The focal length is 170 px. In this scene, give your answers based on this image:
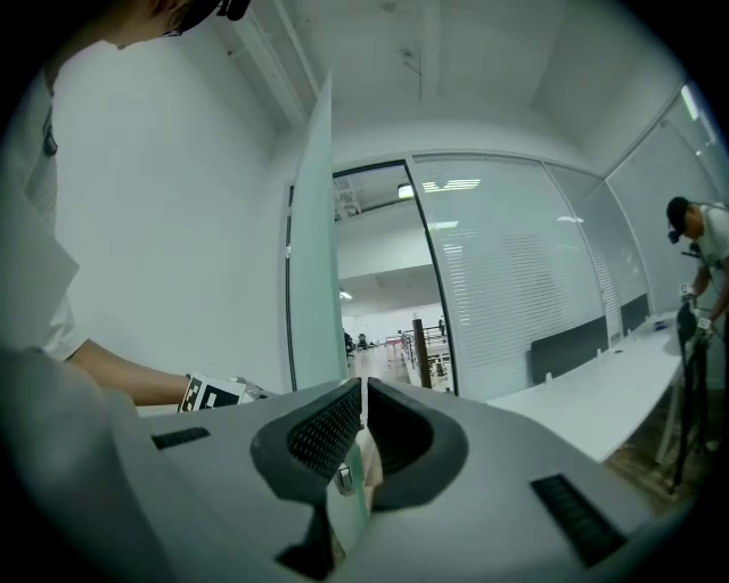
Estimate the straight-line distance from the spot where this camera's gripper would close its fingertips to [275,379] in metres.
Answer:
1.009

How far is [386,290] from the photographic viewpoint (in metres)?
2.604

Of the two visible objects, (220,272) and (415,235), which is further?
(415,235)

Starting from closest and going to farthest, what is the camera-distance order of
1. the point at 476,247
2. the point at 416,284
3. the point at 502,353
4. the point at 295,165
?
1. the point at 502,353
2. the point at 476,247
3. the point at 295,165
4. the point at 416,284

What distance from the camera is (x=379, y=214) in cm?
283.5

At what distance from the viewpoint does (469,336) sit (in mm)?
747

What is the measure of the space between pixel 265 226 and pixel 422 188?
1.082 metres

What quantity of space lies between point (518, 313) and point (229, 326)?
1552 mm

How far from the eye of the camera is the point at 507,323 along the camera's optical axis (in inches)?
28.37

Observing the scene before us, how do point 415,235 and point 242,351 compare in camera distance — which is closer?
point 242,351

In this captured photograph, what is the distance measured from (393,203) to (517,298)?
256.9 cm

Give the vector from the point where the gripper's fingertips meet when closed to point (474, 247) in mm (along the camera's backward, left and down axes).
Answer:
(-720, -608, -294)

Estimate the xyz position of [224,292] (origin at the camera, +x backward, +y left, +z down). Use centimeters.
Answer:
(-80.1, 76.9, 0.1)

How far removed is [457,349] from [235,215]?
1.504 metres

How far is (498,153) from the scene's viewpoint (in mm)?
898

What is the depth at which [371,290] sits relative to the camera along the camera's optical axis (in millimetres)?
2640

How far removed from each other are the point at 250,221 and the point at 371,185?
70.68 inches

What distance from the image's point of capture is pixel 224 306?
78.9 centimetres

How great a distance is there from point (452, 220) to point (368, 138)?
98.4 centimetres

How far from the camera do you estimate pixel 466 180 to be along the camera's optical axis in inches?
35.95

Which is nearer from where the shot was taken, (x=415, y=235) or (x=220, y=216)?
(x=220, y=216)

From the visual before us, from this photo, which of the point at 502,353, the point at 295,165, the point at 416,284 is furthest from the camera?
the point at 416,284

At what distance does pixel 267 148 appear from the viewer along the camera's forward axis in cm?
124.5

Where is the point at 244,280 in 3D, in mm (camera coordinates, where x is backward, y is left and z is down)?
(-951, 749, -71)

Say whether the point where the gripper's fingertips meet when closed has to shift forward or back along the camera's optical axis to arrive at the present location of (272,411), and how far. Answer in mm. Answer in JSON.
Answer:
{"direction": "back", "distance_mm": 47}

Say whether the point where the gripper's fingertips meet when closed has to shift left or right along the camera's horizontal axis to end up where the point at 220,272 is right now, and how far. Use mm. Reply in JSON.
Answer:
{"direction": "left", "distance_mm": 786}

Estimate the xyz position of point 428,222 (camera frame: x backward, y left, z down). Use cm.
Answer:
(-88.9, -36.3, -38.8)
